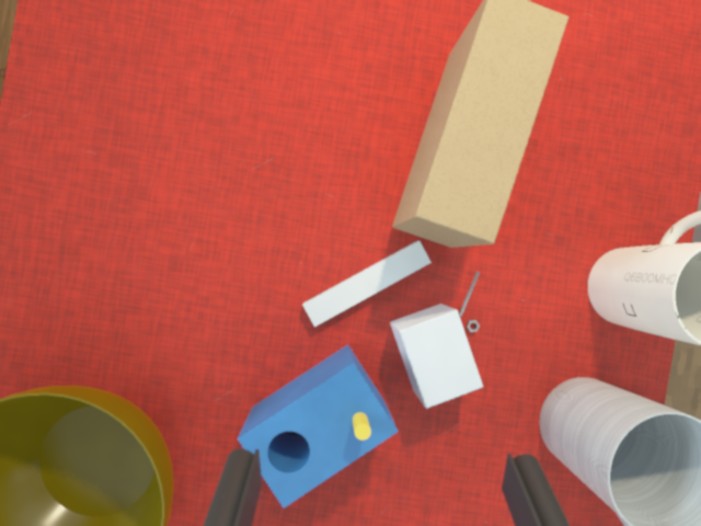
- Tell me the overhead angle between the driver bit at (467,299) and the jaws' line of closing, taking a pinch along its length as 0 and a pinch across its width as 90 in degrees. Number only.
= 67
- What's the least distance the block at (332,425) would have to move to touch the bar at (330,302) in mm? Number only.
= 29
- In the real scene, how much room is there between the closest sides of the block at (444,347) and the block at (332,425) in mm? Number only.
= 27
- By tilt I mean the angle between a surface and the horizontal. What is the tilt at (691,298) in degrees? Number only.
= 89
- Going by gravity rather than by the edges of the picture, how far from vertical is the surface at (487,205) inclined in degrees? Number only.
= 90
